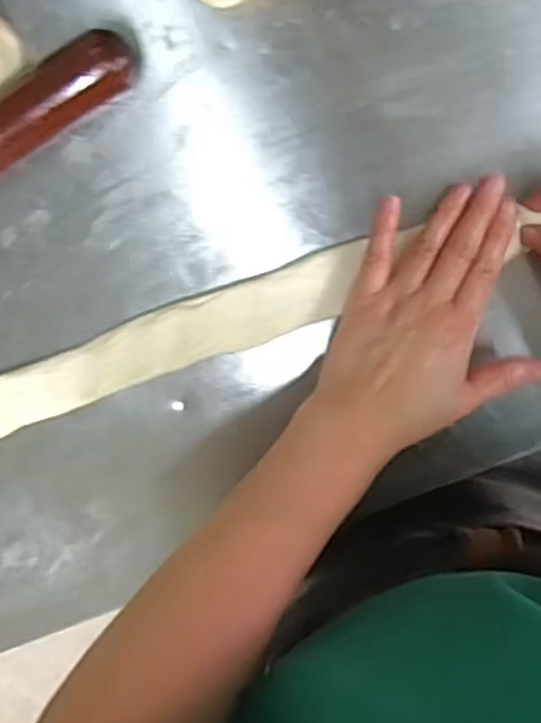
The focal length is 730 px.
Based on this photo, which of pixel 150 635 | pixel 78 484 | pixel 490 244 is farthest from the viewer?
pixel 78 484

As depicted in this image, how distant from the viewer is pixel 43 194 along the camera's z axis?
0.467 metres

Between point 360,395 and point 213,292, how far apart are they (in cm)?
11.8

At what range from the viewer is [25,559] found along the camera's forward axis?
52.3cm

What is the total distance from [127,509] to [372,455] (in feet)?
0.645

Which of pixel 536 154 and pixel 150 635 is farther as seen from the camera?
pixel 536 154

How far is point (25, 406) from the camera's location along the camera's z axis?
0.487 m

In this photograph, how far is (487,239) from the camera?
1.363ft

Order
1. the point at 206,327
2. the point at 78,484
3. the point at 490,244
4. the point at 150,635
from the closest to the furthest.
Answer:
the point at 150,635 < the point at 490,244 < the point at 206,327 < the point at 78,484

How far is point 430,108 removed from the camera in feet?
1.417

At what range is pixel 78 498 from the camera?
515 mm

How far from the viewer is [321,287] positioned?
446 millimetres

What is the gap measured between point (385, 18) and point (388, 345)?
0.201 meters

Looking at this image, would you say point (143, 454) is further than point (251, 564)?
Yes

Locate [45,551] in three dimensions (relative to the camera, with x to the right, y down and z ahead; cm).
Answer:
(-14.9, 12.6, 52.2)

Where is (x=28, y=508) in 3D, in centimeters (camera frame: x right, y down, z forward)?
(-16.0, 9.5, 51.6)

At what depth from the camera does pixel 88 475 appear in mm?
508

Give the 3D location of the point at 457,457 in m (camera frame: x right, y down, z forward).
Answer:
(0.126, 0.063, 0.484)

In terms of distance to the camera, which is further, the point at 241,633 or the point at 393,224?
the point at 393,224

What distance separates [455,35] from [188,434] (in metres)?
0.307

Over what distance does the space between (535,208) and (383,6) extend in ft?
0.506

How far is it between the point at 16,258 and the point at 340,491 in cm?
25.8

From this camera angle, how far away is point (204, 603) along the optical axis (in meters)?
0.348
